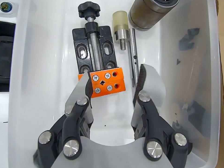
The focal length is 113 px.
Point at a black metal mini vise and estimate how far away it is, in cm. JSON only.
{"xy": [96, 51], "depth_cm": 15.6}
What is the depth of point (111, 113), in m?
0.18
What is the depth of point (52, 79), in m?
0.17
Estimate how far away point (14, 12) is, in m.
0.50
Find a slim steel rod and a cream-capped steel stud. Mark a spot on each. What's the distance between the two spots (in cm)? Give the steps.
Slim steel rod: at (133, 53), depth ≈ 19.1 cm
Cream-capped steel stud: at (121, 28), depth ≈ 17.9 cm
Offset in the image plane ≈ 4.4 cm
Depth offset = 19.1 - 17.9 = 1.2 cm
Distance = sqrt(offset in the image plane^2 + depth offset^2) = sqrt(4.4^2 + 1.2^2) = 4.6 cm
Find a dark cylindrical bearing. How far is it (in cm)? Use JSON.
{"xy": [154, 2], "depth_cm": 13.3}
